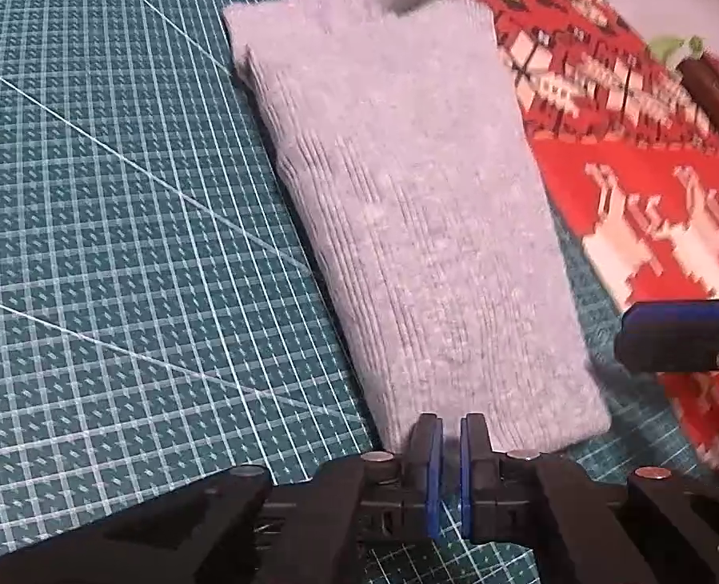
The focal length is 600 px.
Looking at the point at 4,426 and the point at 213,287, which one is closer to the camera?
the point at 4,426

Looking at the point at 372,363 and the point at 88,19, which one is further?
the point at 88,19

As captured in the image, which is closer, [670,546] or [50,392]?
[670,546]

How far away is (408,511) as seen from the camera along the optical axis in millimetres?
100

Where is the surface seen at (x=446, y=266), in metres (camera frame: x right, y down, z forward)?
(0.028, -0.009, 0.194)

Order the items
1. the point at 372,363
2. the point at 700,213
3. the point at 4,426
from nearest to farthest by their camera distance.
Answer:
the point at 4,426 < the point at 372,363 < the point at 700,213

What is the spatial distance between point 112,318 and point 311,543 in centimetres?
12.3

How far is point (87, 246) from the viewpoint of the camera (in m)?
0.182

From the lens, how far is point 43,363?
0.156 m

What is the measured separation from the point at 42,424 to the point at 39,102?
12.8cm

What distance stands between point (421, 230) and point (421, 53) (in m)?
0.097

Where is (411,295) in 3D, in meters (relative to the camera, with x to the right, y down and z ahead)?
(0.016, 0.001, 0.188)

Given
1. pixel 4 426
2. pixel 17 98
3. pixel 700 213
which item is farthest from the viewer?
pixel 700 213

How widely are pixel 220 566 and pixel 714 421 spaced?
0.267 metres

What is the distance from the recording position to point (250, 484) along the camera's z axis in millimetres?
93

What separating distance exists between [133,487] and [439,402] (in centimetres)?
9.3

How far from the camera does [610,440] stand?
0.724ft

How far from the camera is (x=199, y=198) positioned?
210 mm

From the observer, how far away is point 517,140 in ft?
0.768

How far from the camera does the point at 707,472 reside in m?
0.233

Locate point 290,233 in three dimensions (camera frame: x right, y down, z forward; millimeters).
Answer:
(-25, -21, 218)

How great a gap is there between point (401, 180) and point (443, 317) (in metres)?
0.053

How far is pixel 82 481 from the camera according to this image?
144mm
